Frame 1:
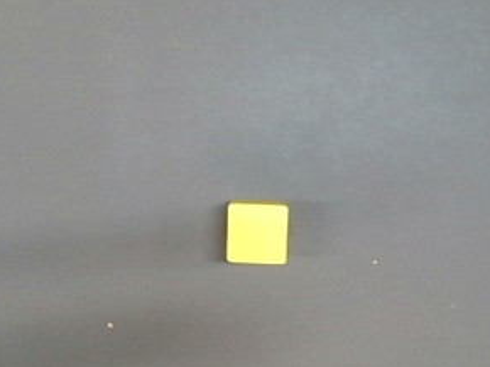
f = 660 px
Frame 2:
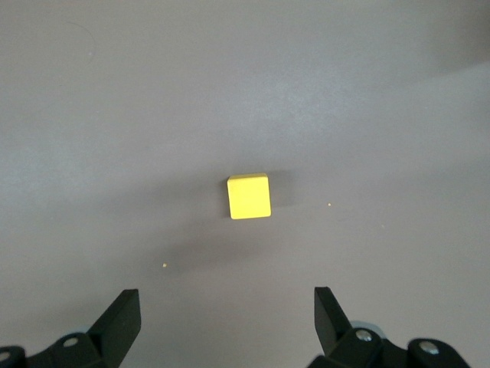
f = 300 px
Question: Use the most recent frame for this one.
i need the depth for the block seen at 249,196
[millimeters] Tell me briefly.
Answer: Looks like 356 mm.

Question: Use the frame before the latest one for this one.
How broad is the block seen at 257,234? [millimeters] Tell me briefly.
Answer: Maybe 53 mm.

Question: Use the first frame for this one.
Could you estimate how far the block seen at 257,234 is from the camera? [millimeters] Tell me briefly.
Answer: About 540 mm from the camera.

